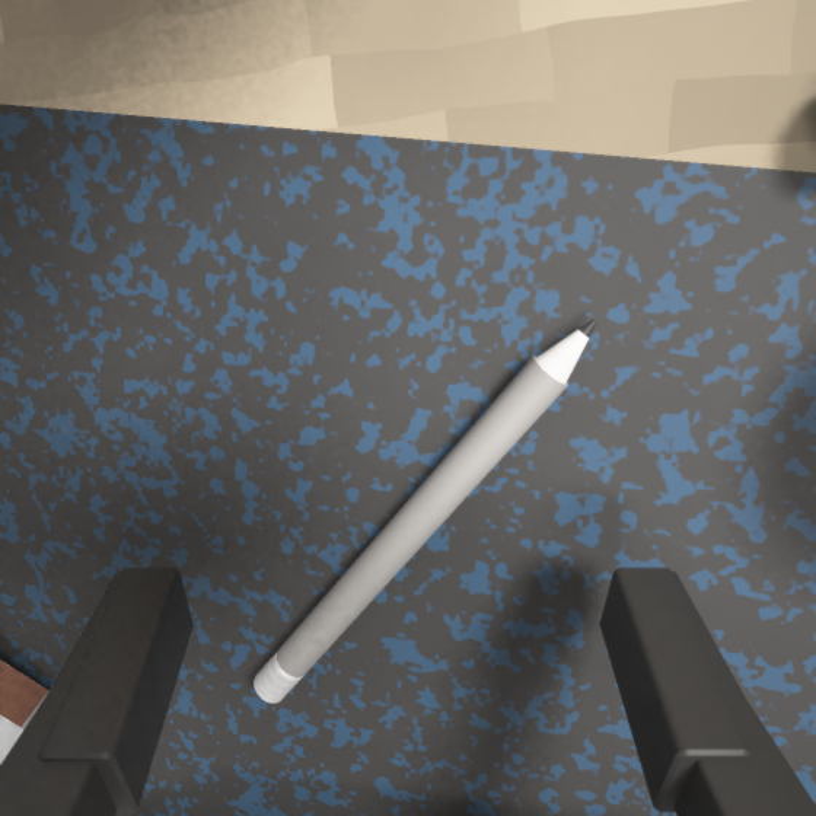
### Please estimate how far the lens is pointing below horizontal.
About 69°

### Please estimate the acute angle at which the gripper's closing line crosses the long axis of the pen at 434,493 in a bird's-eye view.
About 53°

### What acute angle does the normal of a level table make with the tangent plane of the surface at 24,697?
About 0°

